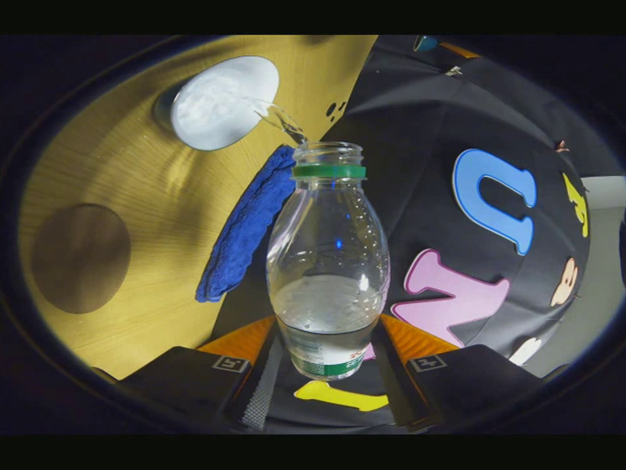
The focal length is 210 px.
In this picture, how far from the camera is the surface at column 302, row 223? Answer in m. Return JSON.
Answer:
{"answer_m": 0.088}
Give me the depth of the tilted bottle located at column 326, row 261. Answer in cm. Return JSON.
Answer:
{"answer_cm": 8.5}
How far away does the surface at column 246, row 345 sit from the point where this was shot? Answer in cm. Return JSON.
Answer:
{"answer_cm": 9.2}
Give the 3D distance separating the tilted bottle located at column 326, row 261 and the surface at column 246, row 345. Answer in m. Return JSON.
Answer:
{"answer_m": 0.068}
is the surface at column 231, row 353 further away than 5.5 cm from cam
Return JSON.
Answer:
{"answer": true}
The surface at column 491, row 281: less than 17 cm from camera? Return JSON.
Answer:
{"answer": false}
